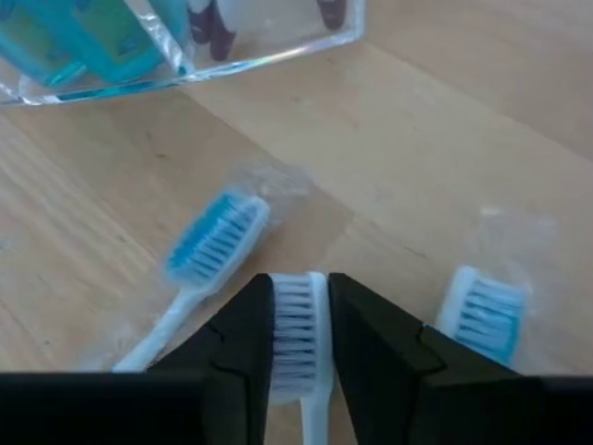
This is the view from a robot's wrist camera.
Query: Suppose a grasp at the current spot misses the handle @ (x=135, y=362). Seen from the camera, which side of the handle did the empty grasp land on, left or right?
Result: Right.
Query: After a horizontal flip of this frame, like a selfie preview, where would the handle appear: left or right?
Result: Right.
